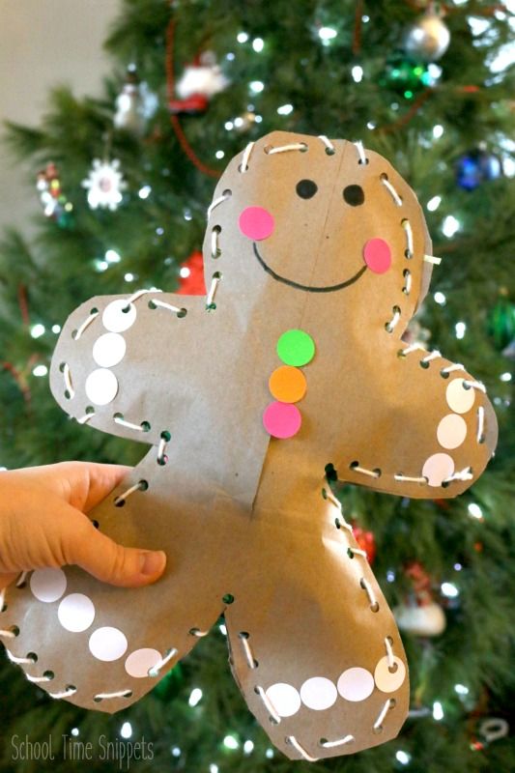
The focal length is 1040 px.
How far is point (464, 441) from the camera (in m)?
0.721
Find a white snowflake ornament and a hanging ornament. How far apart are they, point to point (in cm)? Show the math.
White snowflake ornament: at (104, 185), depth: about 130.1 cm
Hanging ornament: at (420, 607), depth: about 121.4 cm
Gap in the image plane: about 63.7 cm
Depth gap = 130.1 - 121.4 = 8.7 cm
Distance = sqrt(gap in the image plane^2 + depth gap^2) = sqrt(63.7^2 + 8.7^2) = 64.3 cm
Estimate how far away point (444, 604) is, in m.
1.266
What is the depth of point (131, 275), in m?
1.212
